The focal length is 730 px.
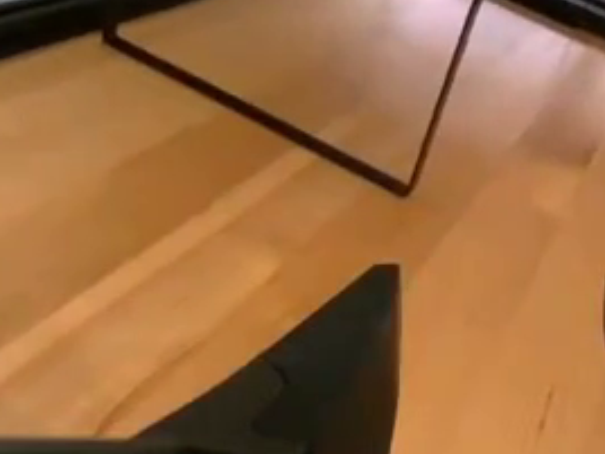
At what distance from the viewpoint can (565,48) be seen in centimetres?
61.4

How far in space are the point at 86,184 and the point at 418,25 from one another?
333mm

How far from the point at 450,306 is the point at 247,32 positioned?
258 mm

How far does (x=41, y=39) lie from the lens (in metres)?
0.42

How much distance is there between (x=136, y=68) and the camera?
0.42 m

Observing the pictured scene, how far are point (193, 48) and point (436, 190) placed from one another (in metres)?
0.18

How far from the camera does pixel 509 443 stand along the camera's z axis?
10.44 inches

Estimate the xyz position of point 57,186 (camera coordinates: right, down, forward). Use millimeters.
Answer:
(-101, -18, 330)

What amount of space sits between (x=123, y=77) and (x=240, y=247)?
144 mm

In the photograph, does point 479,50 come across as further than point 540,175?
Yes

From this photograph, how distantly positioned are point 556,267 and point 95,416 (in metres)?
0.22

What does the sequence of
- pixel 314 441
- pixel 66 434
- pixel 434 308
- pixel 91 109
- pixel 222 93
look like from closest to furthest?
1. pixel 314 441
2. pixel 66 434
3. pixel 434 308
4. pixel 91 109
5. pixel 222 93

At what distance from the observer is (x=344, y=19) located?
1.795 feet

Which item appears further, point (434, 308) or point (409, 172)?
point (409, 172)

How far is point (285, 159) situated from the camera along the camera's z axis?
1.252 feet

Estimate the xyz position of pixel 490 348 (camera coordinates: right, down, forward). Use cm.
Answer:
(7.9, 5.1, 30.2)

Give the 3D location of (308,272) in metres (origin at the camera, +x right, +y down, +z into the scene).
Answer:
(0.004, 0.019, 0.318)

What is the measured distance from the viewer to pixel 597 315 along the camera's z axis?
1.094 ft

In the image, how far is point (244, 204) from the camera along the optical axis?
13.63 inches

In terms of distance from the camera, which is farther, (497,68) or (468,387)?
(497,68)

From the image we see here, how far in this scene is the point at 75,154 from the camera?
1.145ft

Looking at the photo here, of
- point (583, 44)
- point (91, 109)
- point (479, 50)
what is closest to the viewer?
point (91, 109)

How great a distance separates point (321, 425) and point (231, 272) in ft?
0.81
